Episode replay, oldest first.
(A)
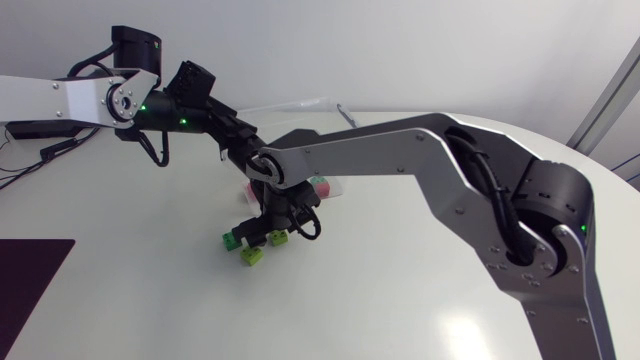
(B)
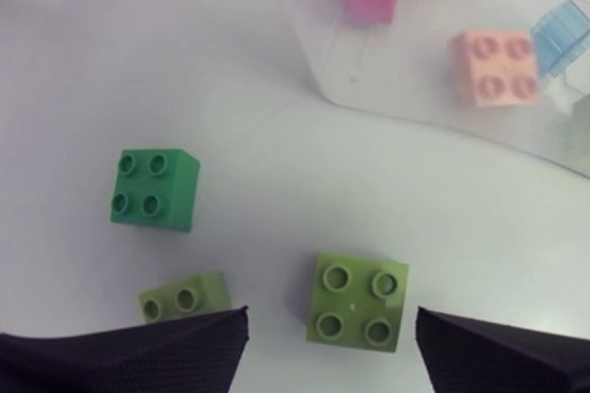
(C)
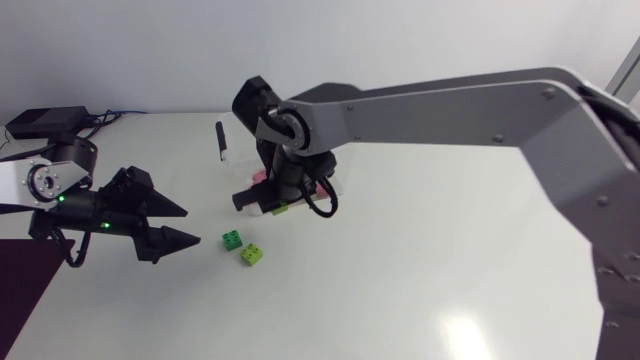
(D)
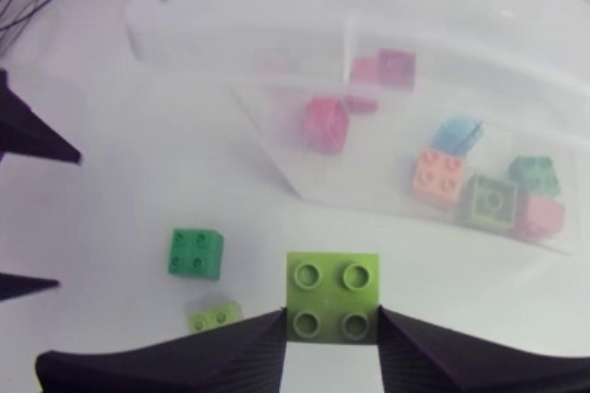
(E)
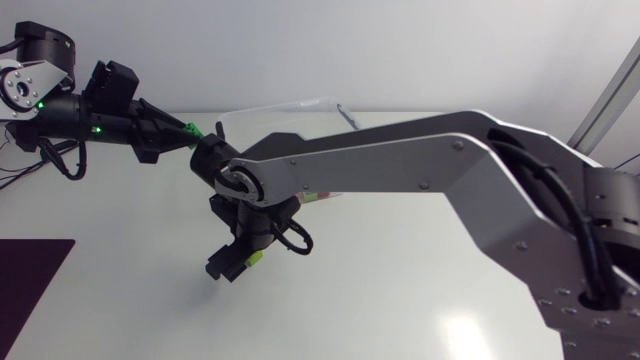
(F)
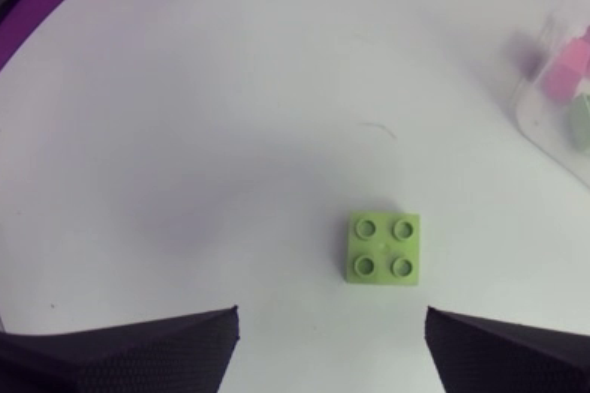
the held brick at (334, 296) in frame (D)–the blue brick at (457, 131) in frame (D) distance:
7 cm
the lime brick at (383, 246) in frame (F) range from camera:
15 cm
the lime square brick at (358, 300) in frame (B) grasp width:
3 cm
